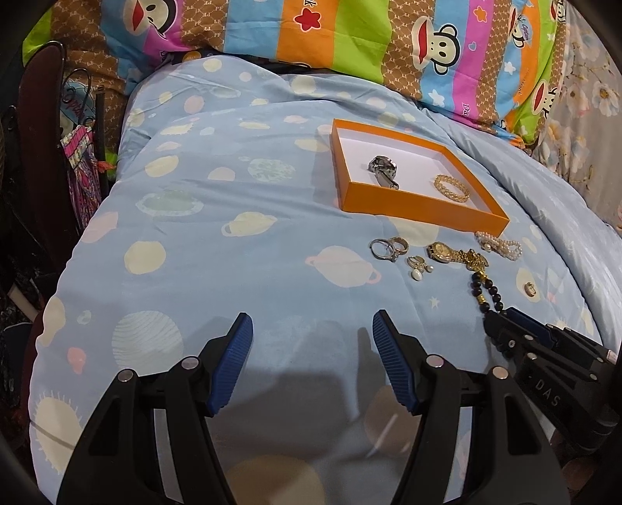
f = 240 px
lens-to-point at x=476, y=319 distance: 0.150m
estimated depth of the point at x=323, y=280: 0.159m
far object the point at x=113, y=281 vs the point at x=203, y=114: the point at x=203, y=114
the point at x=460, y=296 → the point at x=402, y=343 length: 0.113m
